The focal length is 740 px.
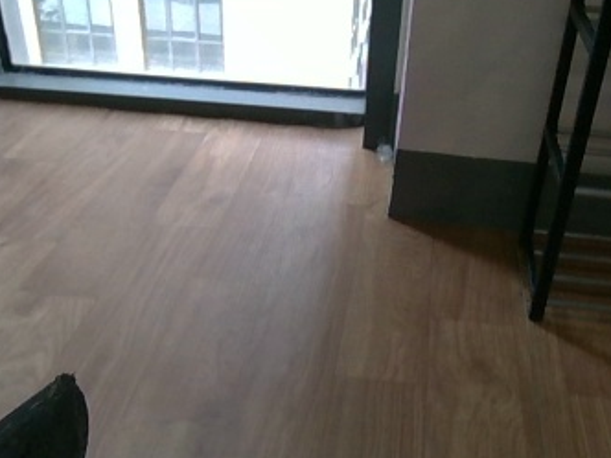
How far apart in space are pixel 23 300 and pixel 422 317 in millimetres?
517

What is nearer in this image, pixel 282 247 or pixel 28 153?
pixel 282 247

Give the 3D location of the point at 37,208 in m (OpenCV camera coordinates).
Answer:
(-0.426, -0.032, 1.172)

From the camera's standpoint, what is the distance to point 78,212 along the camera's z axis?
3.804 ft

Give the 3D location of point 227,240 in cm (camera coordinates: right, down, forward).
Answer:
(-11.5, 1.7, 108.4)

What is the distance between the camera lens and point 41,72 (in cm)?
167.7

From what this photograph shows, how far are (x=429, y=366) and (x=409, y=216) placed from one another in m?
0.38

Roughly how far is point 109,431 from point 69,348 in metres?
0.15

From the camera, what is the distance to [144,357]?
85.5cm

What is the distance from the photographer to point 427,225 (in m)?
1.11

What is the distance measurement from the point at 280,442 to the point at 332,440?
0.05 metres

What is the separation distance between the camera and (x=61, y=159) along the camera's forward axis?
1.32m

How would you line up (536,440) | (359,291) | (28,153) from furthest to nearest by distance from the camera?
(28,153) > (359,291) > (536,440)

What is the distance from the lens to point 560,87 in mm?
1012

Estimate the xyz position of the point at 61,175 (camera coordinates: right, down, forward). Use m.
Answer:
(-0.419, -0.091, 1.267)

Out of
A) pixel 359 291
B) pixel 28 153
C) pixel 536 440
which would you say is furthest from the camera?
pixel 28 153

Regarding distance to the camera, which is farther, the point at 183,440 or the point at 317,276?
the point at 317,276

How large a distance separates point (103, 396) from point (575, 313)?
0.58m

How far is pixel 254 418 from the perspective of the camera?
0.78 m

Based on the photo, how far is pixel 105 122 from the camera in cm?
146.6

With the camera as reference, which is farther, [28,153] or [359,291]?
[28,153]

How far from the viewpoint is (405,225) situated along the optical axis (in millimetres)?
1113

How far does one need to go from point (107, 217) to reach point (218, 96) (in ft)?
1.63
